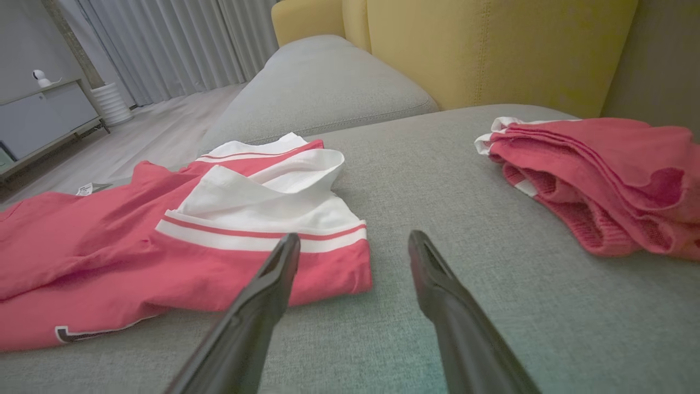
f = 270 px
1. Tell me the distance from the viewpoint to the point at [275, 222]. (in millimeters)
187
2. If I'm looking through this camera, how far away is the point at [314, 70] (millimeters)?
883
3. Can you tell me which is farther away, the point at [171, 65] or the point at [451, 160]?
point at [171, 65]
4. Am I right that the point at [496, 34] is closer to the camera than the point at [363, 308], or not?
no
5. Does the point at [306, 233] lie beyond 400 mm of the camera?
no
6. what's the real distance the point at [496, 34] to the point at [306, 233]
(in millimeters)
506
7. Can you measure the point at [451, 160] to the point at [171, 65] (millimeters)?
3904
